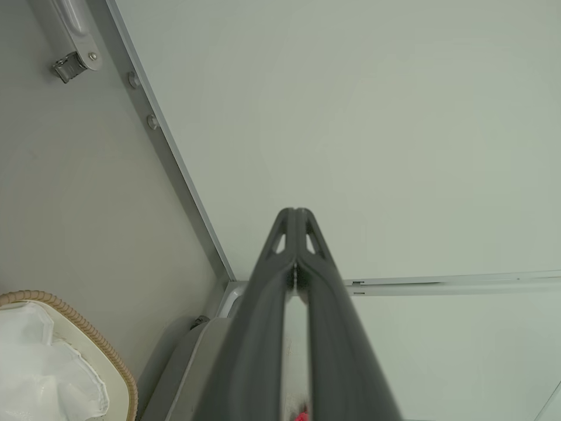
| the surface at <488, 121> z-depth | 0.548 meters |
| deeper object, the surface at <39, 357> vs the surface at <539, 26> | the surface at <539, 26> |
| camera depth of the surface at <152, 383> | 0.661 meters |
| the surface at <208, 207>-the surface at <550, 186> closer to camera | the surface at <550, 186> |
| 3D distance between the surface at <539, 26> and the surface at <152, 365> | 1.008 meters |
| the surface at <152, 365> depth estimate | 0.668 meters |
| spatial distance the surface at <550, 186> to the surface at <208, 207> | 0.832 meters |
